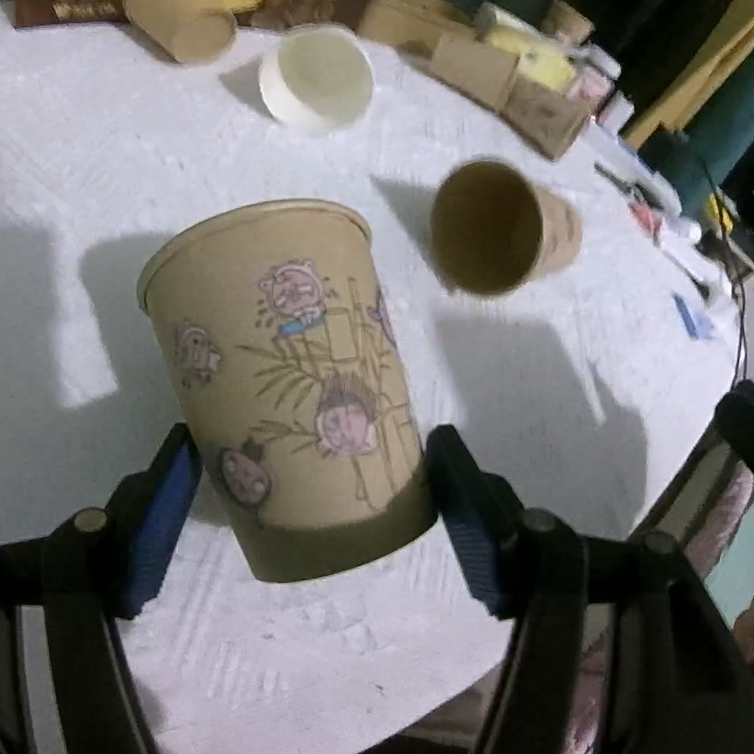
Which of the white cup at pixel (317, 75) or the printed brown cup at pixel (266, 310) could the wrist camera touch with a shorter straight move?
The printed brown cup.
Suppose someone stood far beyond both objects, looking straight back toward the camera. Which would be farther from them, the white cup at pixel (317, 75) or the printed brown cup at pixel (266, 310)?
The printed brown cup.
